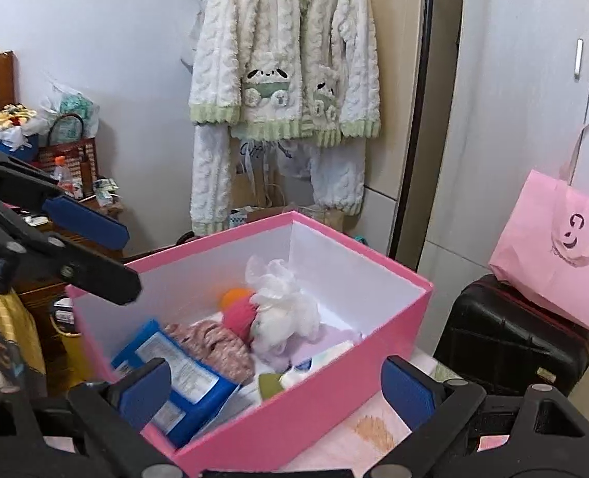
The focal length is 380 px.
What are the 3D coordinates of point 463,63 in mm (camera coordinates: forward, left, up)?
(847, -431, 454)

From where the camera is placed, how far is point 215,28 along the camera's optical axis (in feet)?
2.742

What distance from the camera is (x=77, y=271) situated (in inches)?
5.77

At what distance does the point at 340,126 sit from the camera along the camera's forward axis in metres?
1.103

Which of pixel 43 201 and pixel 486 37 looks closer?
pixel 43 201

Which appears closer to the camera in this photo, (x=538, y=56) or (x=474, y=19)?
(x=538, y=56)

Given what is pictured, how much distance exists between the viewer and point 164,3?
1.222 meters

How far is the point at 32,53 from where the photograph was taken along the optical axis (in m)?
1.015

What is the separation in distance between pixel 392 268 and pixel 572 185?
0.660 metres

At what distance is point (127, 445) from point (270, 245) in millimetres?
415

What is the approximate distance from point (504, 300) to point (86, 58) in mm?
1502

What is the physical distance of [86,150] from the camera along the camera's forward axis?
1.192 m

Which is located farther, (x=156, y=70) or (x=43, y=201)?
(x=156, y=70)

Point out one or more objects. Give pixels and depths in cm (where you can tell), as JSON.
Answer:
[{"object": "pink tote bag", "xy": [566, 246], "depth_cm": 68.0}, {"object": "white label", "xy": [179, 376]}]

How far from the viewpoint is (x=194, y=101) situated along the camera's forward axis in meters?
0.902

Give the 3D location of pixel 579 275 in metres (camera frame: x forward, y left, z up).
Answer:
(0.648, -0.600, -0.060)

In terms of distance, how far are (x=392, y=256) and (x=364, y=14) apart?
0.690 metres

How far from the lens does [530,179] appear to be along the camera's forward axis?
2.490ft
